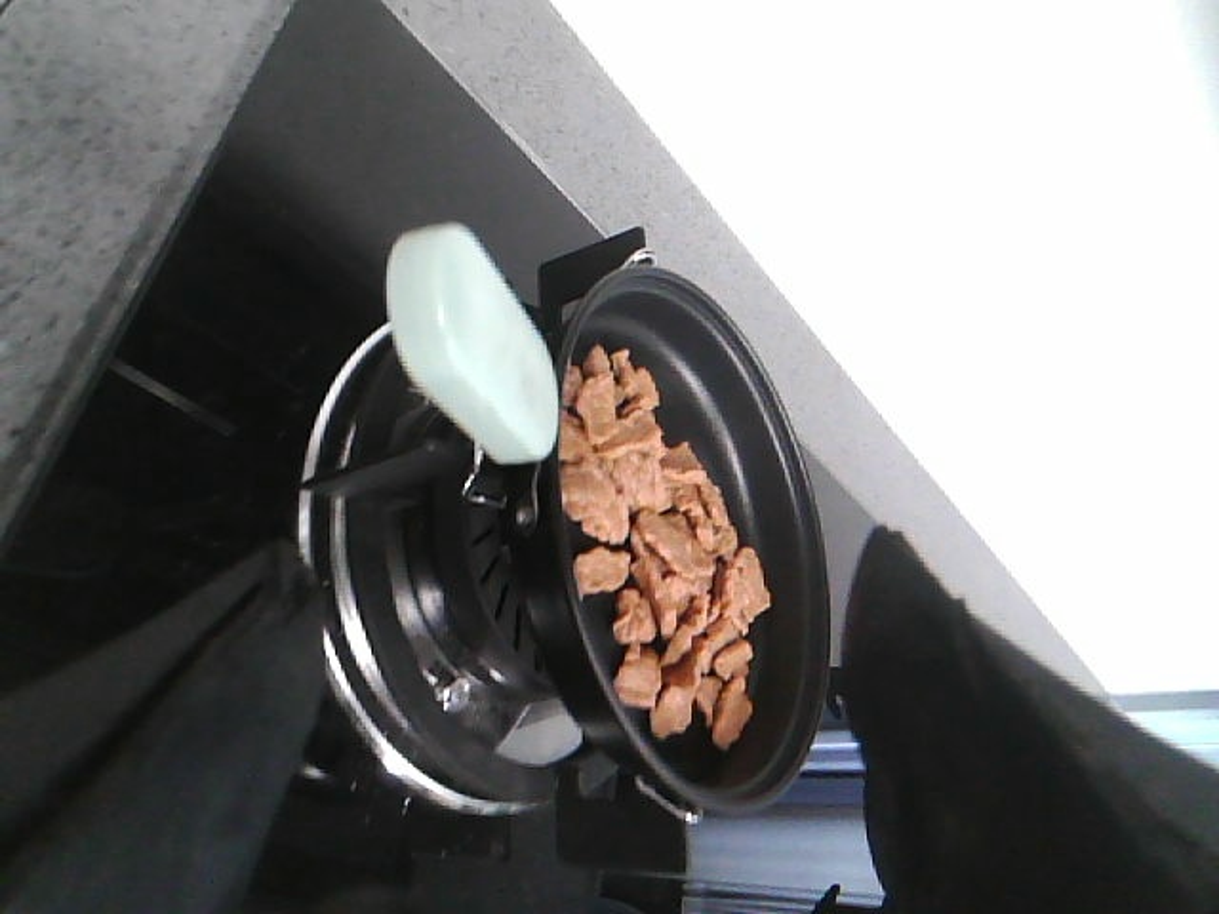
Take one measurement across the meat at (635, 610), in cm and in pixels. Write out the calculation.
Actual size ≈ 1.6 cm
Opposite edges: (635, 589), (635, 642)
Size in the image = 642 - 589 = 53 px
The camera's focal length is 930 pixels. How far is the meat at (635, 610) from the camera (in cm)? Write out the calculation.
Depth = focal length × actual size / size in the image = 930 × 1.6 / 53 = 28.1 cm
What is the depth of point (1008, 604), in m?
0.894
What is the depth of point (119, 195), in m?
0.256
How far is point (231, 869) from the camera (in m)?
0.089
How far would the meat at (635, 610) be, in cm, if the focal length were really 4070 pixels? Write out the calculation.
Depth = focal length × actual size / size in the image = 4070 × 1.6 / 53 = 122.9 cm
